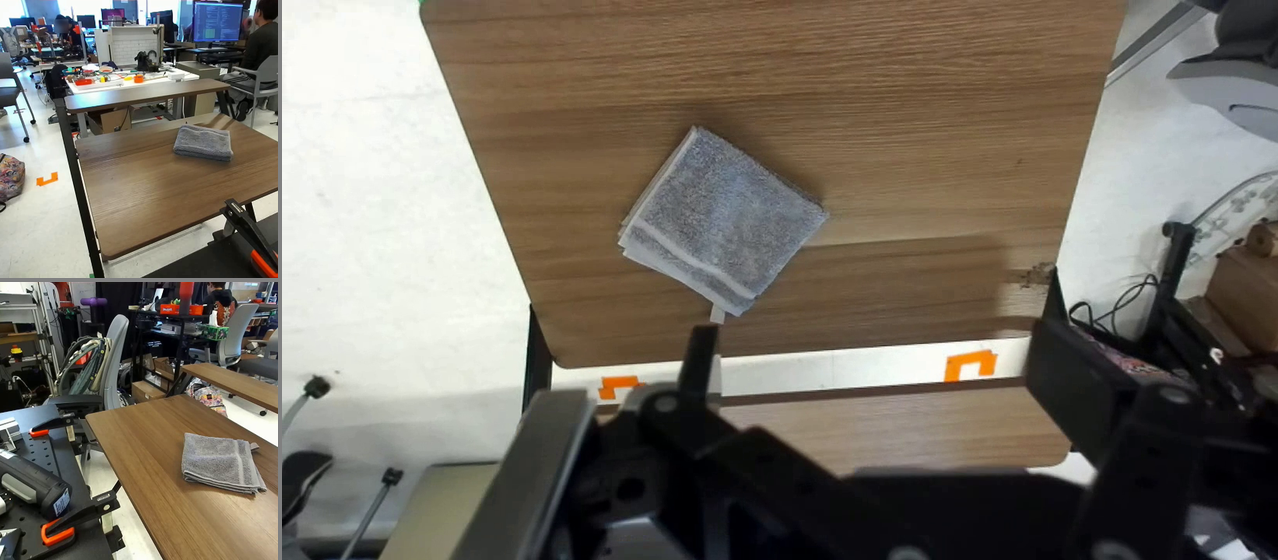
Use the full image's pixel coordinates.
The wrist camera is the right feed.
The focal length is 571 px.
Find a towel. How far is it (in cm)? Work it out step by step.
Pixel: (726, 222)
Endpoints: (653, 179), (778, 272)
Apparent size = sqrt((778 - 653)^2 + (272 - 179)^2) = 156 px
Actual size: about 16.2 cm
Distance = focal length * actual size / apparent size = 571 * 16.2 / 156 = 59.3 cm
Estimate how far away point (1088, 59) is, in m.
0.527
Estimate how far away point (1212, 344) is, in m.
1.406
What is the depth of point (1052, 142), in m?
0.572
